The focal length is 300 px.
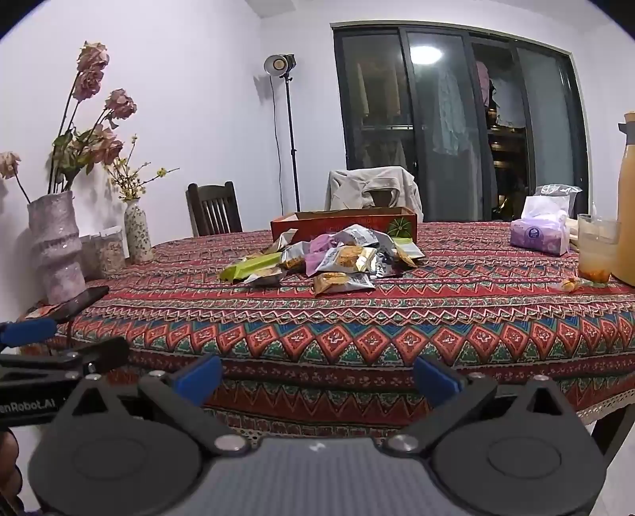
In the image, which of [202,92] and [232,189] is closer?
[202,92]

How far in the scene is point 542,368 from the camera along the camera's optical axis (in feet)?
0.717

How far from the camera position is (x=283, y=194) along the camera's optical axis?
2139 millimetres

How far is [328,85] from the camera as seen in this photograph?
1.931 m

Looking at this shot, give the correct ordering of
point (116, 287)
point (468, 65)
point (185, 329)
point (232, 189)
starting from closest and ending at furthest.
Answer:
point (185, 329) → point (116, 287) → point (232, 189) → point (468, 65)

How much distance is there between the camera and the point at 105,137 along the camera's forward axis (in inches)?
17.37

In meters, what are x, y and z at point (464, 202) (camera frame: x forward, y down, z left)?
(2.212, -0.710, -1.236)

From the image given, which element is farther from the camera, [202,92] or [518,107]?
[518,107]

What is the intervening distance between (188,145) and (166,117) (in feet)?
0.613

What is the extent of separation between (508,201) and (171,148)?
335.5 cm

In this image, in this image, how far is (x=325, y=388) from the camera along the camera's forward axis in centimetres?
26.4

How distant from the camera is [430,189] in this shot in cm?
224.3

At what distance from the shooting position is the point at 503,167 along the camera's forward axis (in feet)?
8.726

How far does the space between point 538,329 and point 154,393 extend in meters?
0.321

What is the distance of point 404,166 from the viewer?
2.198 m

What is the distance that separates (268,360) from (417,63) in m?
2.657

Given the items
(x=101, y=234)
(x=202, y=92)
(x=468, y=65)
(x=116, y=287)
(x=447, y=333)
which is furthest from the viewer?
(x=468, y=65)

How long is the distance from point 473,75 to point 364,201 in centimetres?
166.7

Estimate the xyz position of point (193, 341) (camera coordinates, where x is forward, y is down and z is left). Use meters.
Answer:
(0.295, 0.060, 0.135)

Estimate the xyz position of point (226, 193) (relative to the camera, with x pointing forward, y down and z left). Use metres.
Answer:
(1.460, -0.488, 0.486)

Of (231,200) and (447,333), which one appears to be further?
(231,200)

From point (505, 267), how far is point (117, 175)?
1.016 meters

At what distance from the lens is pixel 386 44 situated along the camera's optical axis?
1.812 metres
